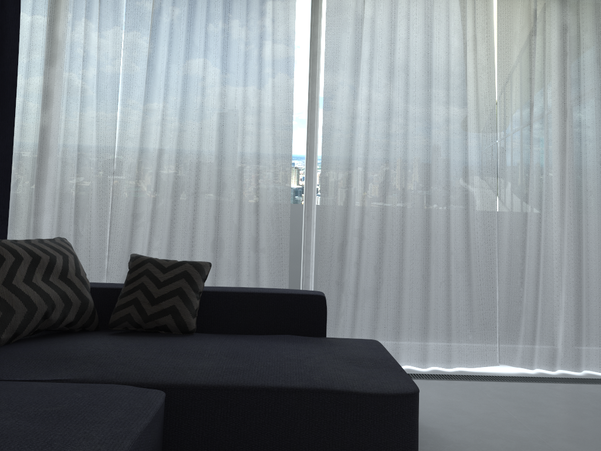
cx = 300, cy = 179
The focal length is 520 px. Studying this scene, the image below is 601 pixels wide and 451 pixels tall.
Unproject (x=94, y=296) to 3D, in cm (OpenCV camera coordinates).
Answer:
(-101, 57, 253)

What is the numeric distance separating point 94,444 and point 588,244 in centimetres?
310

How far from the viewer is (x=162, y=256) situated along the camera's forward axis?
321 centimetres

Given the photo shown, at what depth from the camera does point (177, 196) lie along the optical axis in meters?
3.20

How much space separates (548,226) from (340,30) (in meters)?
1.81

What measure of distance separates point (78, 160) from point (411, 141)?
208 centimetres

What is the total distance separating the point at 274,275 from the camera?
127 inches

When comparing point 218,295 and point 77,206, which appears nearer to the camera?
point 218,295

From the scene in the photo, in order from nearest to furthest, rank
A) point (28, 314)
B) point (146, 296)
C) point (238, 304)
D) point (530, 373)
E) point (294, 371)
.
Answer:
point (294, 371) → point (28, 314) → point (146, 296) → point (238, 304) → point (530, 373)

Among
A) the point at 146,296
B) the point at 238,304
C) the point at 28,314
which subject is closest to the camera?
the point at 28,314

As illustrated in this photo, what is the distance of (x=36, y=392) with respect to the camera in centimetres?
151

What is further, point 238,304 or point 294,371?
point 238,304

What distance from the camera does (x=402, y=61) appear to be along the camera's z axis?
333 centimetres

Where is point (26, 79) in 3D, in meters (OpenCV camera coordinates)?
(-1.72, -0.63, 3.26)

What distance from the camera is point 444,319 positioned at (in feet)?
10.4

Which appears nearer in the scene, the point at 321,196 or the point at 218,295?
the point at 218,295

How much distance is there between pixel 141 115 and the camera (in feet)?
10.8

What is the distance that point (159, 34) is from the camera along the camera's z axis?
3.31 meters

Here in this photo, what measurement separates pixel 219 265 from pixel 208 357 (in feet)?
4.12

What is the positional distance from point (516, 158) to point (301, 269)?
60.8 inches

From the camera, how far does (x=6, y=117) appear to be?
10.4 feet

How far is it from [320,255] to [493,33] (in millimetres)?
1811

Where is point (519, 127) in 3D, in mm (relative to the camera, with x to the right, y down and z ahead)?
(1400, -332, 3310)
